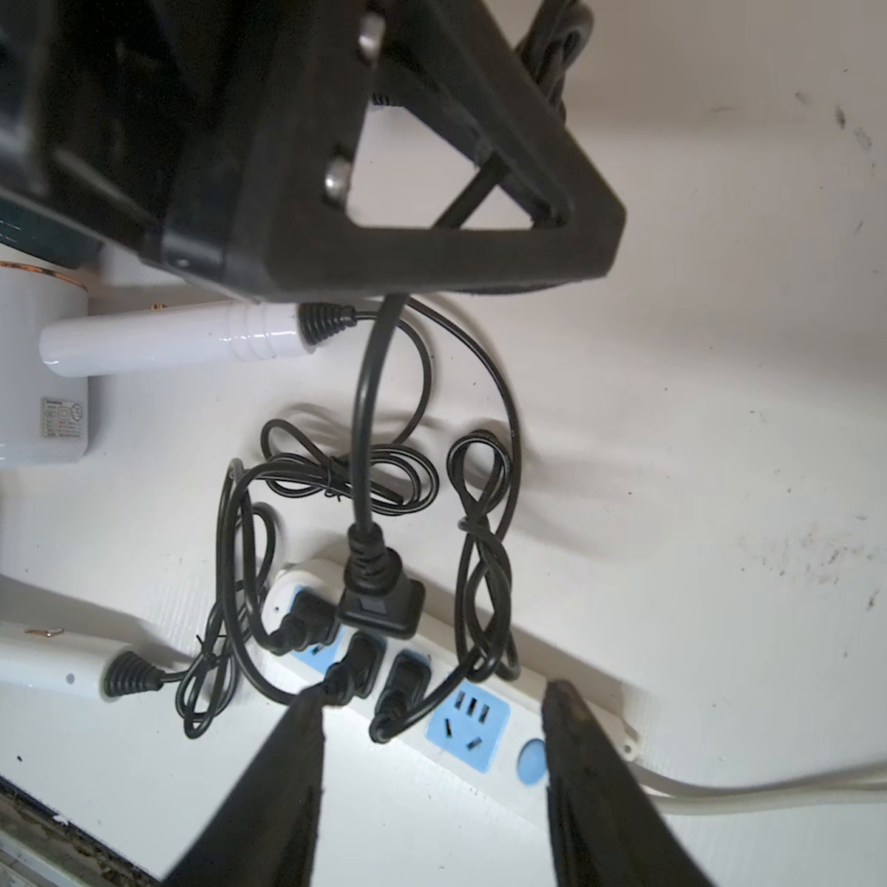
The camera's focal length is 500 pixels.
The horizontal offset in the image from the tool tip to the power strip is twenty-six millimetres to the right.
The separation between the fingertips and the black plug at (406, 685) measures one hundred fifty-two millimetres.
In the gripper frame, the vertical correction needed to align with the power strip is one hundred thirty-seven millimetres down.
The power strip lies at roughly two hundred thirty-seven millimetres from the camera.
